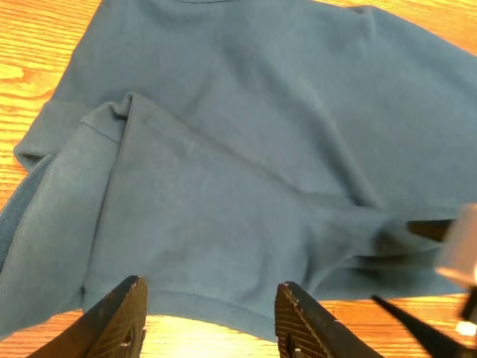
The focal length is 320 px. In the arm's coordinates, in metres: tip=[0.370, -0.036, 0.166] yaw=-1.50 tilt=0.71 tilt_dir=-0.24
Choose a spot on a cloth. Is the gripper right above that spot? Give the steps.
Cloth: at (257, 128)
Going straight down, the gripper lands at: (157, 266)
Gap right in the picture ~ 0.090 m
Gap up in the picture ~ 0.126 m
Picture right, in the arm's axes = (cos(yaw), sin(yaw)) = (cos(-1.50), sin(-1.50)) = (0.071, -0.997)
Picture up, in the arm's axes = (-sin(yaw), cos(yaw)) = (0.997, 0.071)
Move = gap right * picture right + gap up * picture up = 0.090 * (0.071, -0.997) + 0.126 * (0.997, 0.071) = (0.132, -0.081) m
Goal = tip + move = (0.370, -0.036) + (0.132, -0.081) = (0.502, -0.117) m
Length of the move = sqrt(0.132**2 + (-0.081)**2) = 0.155 m
Lined up (within 0.02 m)? 0.155 >= 0.02, so no
